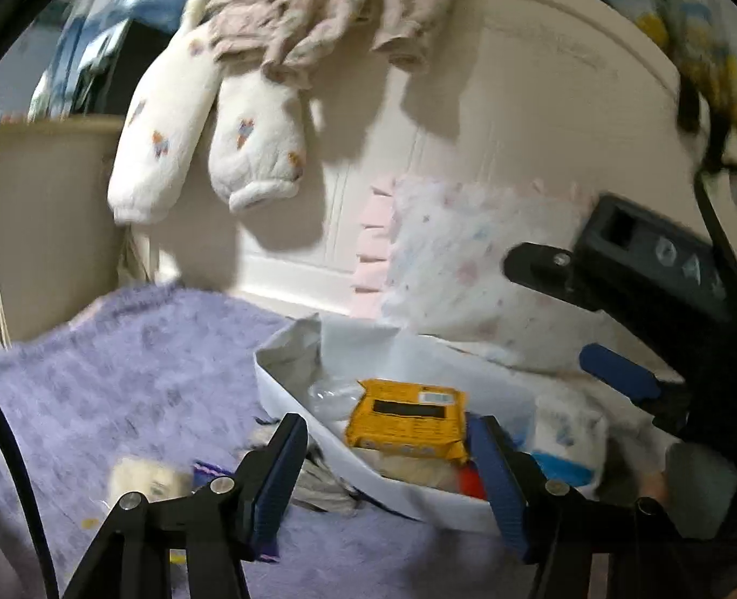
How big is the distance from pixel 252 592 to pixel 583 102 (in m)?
0.749

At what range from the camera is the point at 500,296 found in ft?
1.278

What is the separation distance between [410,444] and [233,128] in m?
0.502

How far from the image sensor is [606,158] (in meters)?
0.417

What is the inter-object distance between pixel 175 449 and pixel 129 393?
116mm

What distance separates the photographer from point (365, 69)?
45.9cm

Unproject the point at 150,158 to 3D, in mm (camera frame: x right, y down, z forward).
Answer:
(-342, -230, 405)

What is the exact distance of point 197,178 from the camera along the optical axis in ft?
1.838

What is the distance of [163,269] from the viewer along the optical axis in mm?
643

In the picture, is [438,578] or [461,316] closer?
[438,578]

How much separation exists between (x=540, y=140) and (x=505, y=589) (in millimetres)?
588

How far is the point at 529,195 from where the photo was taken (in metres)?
0.435

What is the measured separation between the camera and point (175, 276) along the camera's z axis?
2.102ft

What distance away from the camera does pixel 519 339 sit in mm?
393

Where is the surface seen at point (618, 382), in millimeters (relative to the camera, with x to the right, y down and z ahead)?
(139, 43, 141)

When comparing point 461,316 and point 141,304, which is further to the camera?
point 141,304

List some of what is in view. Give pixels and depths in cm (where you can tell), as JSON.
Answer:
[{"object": "orange snack packet", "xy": [408, 419], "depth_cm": 24.2}, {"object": "purple blanket", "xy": [114, 379], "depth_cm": 33.2}, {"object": "white tissue pack", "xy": [567, 438], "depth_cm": 22.3}, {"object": "patterned pillow", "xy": [465, 271], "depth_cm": 40.0}, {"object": "pale packet", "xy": [141, 478], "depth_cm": 19.4}, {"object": "cream cabinet", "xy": [49, 211]}]
